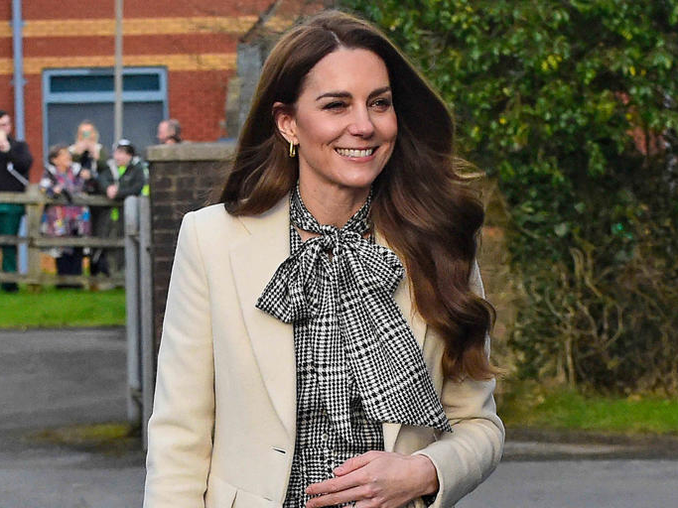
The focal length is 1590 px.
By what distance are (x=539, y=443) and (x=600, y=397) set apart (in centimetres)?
136

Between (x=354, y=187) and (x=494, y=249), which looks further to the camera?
(x=494, y=249)

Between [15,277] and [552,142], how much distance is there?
9.43 meters

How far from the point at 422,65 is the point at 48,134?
1899cm

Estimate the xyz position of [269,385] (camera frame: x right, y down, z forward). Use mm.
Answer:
(-148, 281, 3397)

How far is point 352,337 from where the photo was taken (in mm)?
3461

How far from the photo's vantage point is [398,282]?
3.55 m

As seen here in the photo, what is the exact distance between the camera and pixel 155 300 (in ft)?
29.6

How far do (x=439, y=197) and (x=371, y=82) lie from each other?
1.13 feet

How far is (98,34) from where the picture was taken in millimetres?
27758

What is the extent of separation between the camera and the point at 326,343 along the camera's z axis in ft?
11.4

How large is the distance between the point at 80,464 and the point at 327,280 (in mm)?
5521

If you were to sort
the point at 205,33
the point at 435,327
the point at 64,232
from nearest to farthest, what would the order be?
the point at 435,327, the point at 64,232, the point at 205,33

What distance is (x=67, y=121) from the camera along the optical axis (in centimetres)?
2755

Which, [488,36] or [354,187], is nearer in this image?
[354,187]

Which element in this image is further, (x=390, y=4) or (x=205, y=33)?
(x=205, y=33)

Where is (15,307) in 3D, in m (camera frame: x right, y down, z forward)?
(-3.26, 0.54, 16.03)

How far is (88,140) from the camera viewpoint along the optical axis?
18208 mm

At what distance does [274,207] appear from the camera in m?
3.64

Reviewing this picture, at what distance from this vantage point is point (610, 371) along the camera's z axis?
10.4 metres

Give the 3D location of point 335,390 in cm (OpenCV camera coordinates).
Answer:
(-1, 29, 342)

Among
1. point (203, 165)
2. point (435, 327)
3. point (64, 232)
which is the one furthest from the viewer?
point (64, 232)

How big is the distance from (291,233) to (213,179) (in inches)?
207
